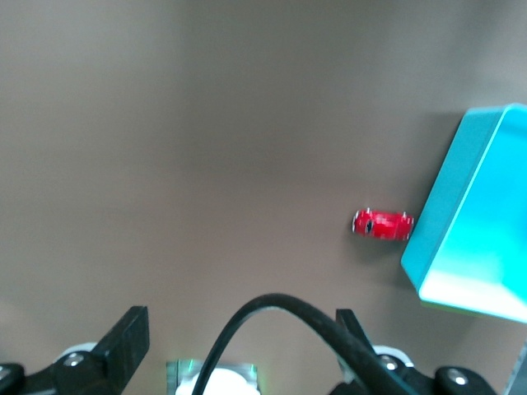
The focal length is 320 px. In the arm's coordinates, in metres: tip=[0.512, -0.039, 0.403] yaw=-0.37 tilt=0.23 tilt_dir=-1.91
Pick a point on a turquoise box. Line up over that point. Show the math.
Turquoise box: pixel (448, 222)
Where the gripper would land: (244, 309)
Error right in the image: about 0.253 m
Error up in the image: about -0.058 m, after correcting for the viewing angle (in raw pixels, the point is above the landing spot)
Image right, in the arm's axes = (cos(yaw), sin(yaw)) = (cos(-0.37), sin(-0.37)) = (0.932, -0.362)
Image up, in the arm's axes = (-sin(yaw), cos(yaw)) = (0.362, 0.932)
Move = error right * image right + error up * image up = 0.253 * (0.932, -0.362) + (-0.058) * (0.362, 0.932) = (0.215, -0.146) m
Goal = tip + move = (0.512, -0.039) + (0.215, -0.146) = (0.727, -0.185) m
Length of the move = sqrt(0.215^2 + (-0.146)^2) = 0.260 m
Lined up before moving (within 0.02 m)? 0.260 >= 0.02, so no
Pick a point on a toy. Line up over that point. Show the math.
Toy: pixel (381, 225)
Where the gripper would land: (244, 309)
Error right in the image: about 0.189 m
Error up in the image: about -0.087 m, after correcting for the viewing angle (in raw pixels, the point is above the landing spot)
Image right, in the arm's axes = (cos(yaw), sin(yaw)) = (cos(-0.37), sin(-0.37)) = (0.932, -0.362)
Image up, in the arm's axes = (-sin(yaw), cos(yaw)) = (0.362, 0.932)
Move = error right * image right + error up * image up = 0.189 * (0.932, -0.362) + (-0.087) * (0.362, 0.932) = (0.145, -0.150) m
Goal = tip + move = (0.512, -0.039) + (0.145, -0.150) = (0.657, -0.189) m
Length of the move = sqrt(0.145^2 + (-0.150)^2) = 0.209 m
Lined up before moving (within 0.02 m)? 0.209 >= 0.02, so no
